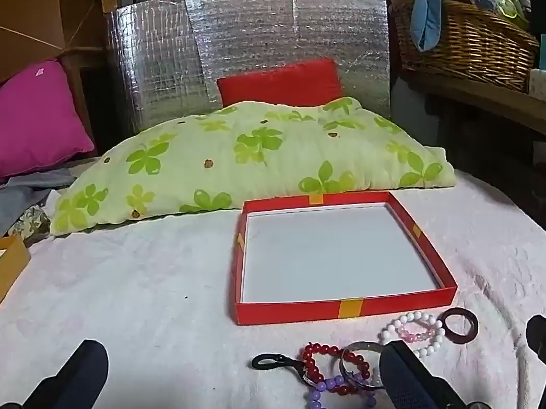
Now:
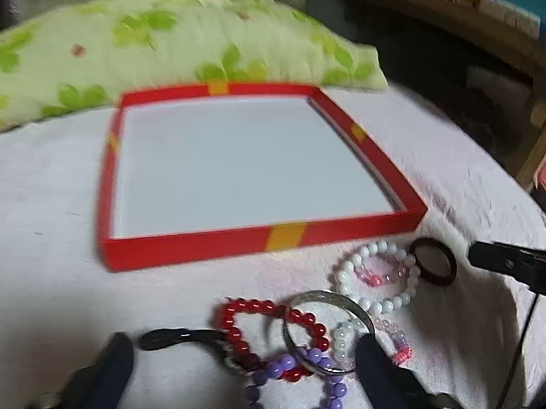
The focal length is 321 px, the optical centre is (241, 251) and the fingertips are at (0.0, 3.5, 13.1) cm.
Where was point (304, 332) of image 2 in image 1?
[355, 367]
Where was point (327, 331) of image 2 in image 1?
[370, 367]
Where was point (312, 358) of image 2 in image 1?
[356, 379]
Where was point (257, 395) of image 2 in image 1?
[318, 399]
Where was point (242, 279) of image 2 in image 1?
[321, 334]
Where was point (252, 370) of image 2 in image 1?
[318, 383]
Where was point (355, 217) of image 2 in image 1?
[401, 295]
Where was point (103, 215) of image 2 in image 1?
[234, 289]
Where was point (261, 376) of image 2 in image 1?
[323, 388]
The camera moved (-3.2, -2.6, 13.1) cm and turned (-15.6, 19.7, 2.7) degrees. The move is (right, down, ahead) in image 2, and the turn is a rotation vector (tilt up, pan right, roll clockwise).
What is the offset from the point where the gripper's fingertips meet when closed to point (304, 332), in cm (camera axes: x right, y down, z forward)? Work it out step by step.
Same point in image 1: (355, 367)
Lens distortion: too large to triangulate
Depth by eye ~ 20.1 cm
Right of the camera ~ 4.1 cm
Down from the camera ~ 5.3 cm
Offset = (right, down, depth) - fingertips = (4.1, 5.3, 20.1) - (0.0, 3.5, 13.1) = (4.1, 1.8, 7.0) cm
Between the fingers? no
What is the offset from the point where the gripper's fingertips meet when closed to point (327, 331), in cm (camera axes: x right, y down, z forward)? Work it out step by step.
Same point in image 1: (370, 367)
Lens distortion: too large to triangulate
Depth by eye ~ 20.1 cm
Right of the camera ~ 5.6 cm
Down from the camera ~ 5.2 cm
Offset = (right, down, depth) - fingertips = (5.6, 5.2, 20.1) - (0.0, 3.5, 13.1) = (5.6, 1.7, 7.0) cm
Between the fingers? no
